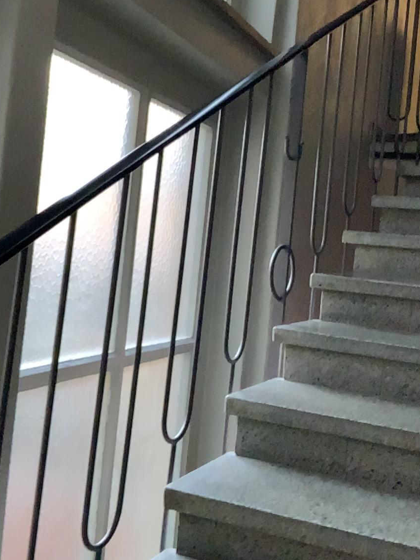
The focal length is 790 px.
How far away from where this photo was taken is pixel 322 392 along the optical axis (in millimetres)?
2264

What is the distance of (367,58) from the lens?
313 centimetres

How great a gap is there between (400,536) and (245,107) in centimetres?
114

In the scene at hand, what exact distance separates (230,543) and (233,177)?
0.93 m

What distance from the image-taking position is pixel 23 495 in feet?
5.77

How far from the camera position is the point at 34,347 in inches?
69.7

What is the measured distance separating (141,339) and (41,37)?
71 centimetres

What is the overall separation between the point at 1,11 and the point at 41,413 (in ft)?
2.82

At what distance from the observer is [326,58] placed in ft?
8.87

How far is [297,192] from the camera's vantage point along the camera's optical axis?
2.67 m

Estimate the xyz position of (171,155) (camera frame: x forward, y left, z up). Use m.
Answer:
(1.91, 0.09, 0.30)

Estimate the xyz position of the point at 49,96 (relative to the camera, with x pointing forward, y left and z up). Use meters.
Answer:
(2.22, 0.45, 0.52)

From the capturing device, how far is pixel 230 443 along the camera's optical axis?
8.31 feet

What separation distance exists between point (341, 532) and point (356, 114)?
6.02 ft

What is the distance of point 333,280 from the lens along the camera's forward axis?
107 inches

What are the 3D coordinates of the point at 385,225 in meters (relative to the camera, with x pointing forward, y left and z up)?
(3.14, -0.70, 0.22)

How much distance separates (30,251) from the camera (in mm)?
1614
